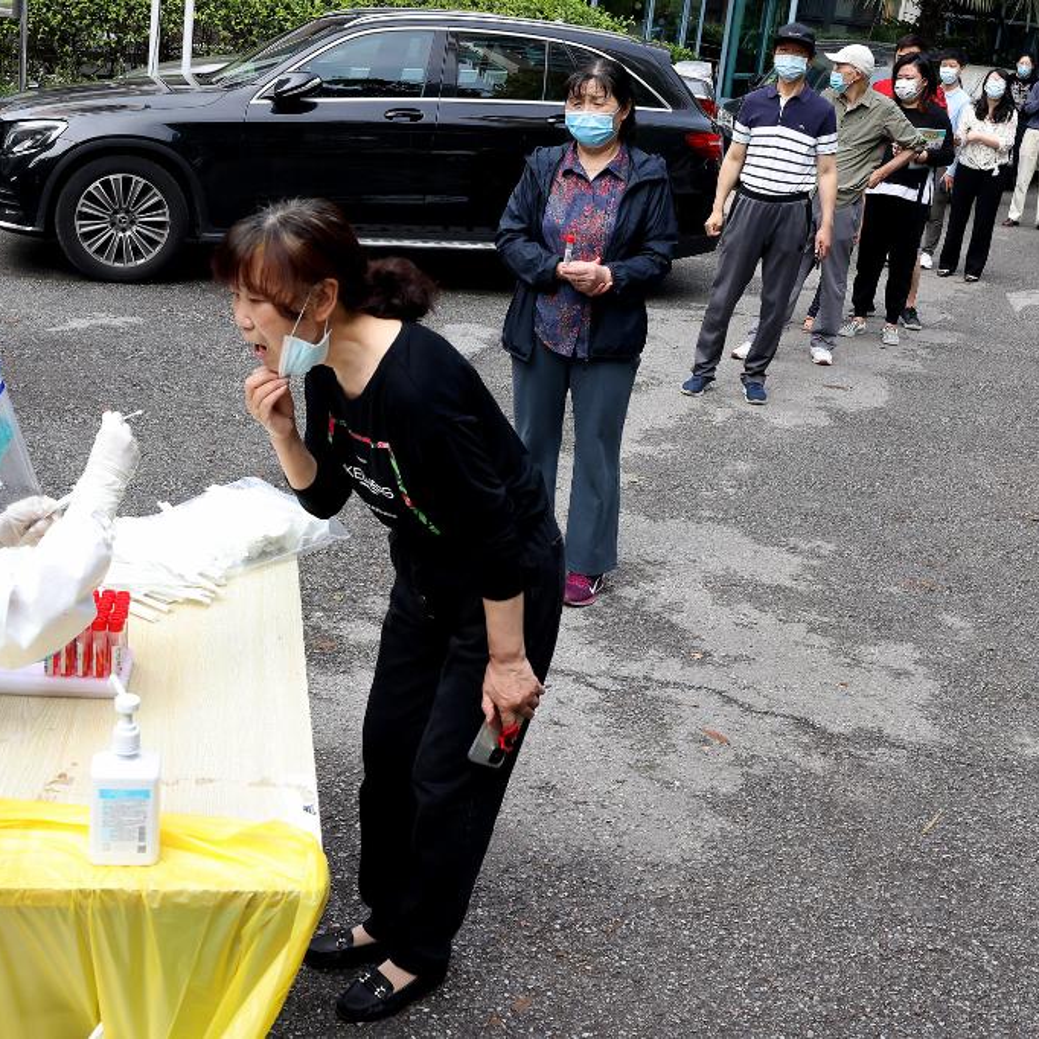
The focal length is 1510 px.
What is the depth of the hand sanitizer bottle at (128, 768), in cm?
223.8
